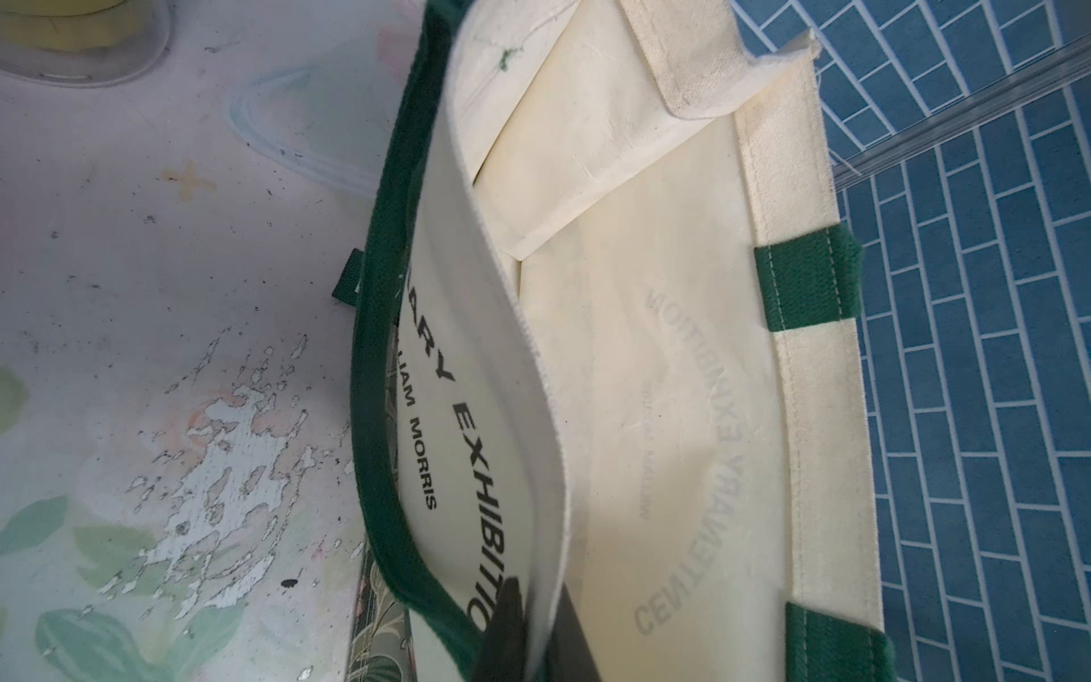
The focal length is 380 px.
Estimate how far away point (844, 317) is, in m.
0.16
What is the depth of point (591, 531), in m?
0.25
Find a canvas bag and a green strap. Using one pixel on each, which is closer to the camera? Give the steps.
Canvas bag: at (608, 290), depth ≈ 25.6 cm
Green strap: at (808, 268), depth ≈ 16.5 cm
Comparison: 16.5 < 25.6
Answer: green strap
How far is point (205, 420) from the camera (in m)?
0.21
